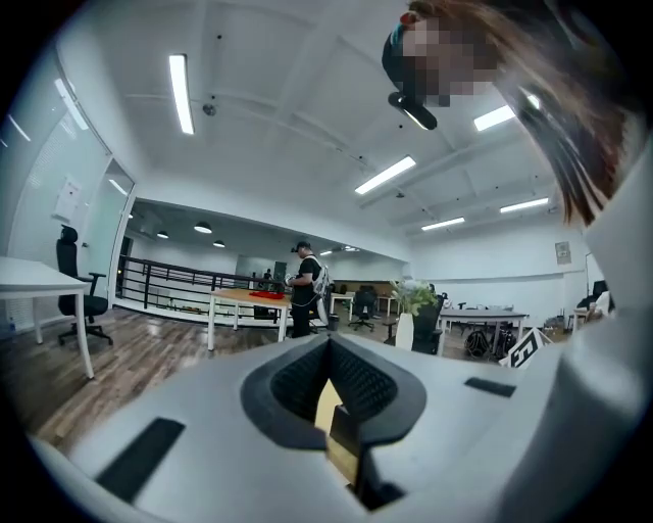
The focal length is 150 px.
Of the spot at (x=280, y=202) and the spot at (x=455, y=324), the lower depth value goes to the spot at (x=280, y=202).
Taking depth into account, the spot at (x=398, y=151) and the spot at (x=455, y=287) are 14.0 ft apart.
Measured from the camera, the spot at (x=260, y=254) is 18.0 ft away.
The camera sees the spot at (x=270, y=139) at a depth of 8.1 ft.
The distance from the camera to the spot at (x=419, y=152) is 7.5 ft.
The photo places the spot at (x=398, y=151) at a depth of 7.9 ft.
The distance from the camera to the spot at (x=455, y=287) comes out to 13.1 ft.
